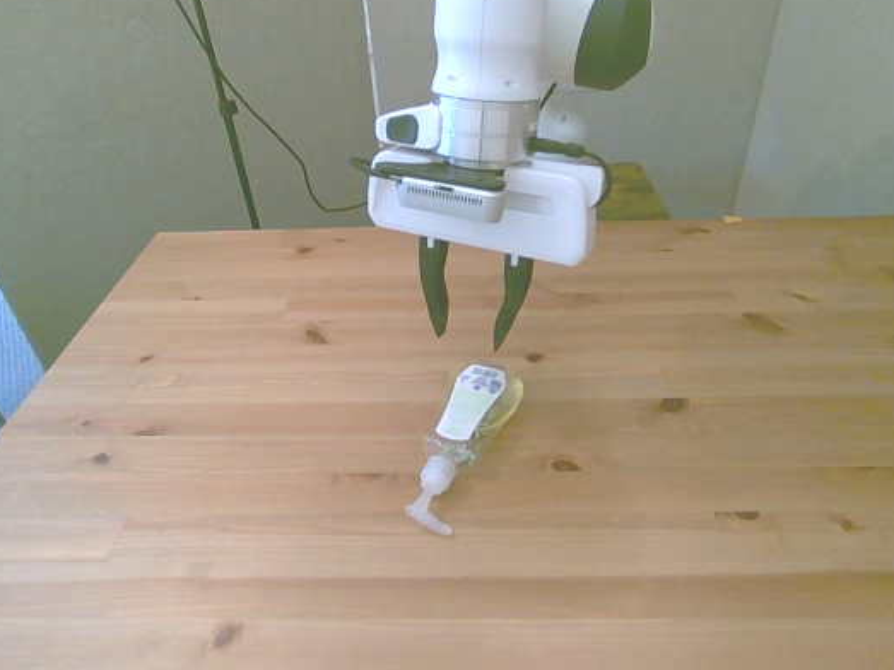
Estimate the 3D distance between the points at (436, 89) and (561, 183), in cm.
12.1
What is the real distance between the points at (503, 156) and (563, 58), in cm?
11.1
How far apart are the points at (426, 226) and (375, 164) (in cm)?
6.9
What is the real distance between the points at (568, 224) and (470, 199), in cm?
8.5
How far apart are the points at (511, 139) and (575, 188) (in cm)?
6.2
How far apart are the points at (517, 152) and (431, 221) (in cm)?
10.0
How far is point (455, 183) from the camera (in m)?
0.56
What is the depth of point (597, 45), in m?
0.55
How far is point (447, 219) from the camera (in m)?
0.57
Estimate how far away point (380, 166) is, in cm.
57.8
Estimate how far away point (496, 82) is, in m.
0.50
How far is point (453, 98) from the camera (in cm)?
50.9
